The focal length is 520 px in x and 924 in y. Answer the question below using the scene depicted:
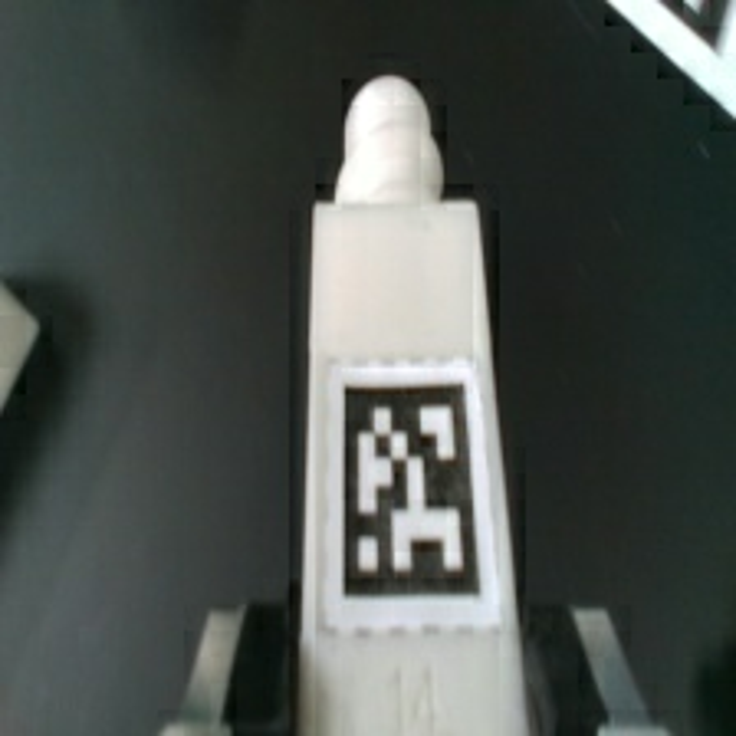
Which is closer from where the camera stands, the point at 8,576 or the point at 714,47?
the point at 8,576

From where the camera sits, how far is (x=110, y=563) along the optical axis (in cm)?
16.4

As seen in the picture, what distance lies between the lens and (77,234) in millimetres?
177

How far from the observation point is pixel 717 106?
19.5cm

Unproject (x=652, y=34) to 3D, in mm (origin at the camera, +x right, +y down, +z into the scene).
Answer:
(106, -70, 198)

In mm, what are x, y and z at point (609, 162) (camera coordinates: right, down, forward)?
(86, -41, 189)

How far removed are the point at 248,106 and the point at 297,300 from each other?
45 millimetres

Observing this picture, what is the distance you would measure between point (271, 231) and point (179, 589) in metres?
0.073

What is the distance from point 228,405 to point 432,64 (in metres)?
0.100

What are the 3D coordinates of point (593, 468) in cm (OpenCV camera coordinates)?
(7.3, 2.0, 17.4)

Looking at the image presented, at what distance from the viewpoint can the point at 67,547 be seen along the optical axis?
0.164m

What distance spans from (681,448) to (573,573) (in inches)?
1.79

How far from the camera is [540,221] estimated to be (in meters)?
0.184

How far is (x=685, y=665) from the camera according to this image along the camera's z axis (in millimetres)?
168

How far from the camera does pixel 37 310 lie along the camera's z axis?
0.174 metres

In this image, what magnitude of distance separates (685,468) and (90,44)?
0.732 ft

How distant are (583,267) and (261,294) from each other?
0.112 metres

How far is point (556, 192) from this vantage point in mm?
186

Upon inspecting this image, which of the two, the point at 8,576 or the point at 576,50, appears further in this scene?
the point at 576,50

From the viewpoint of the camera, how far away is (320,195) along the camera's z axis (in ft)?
0.604
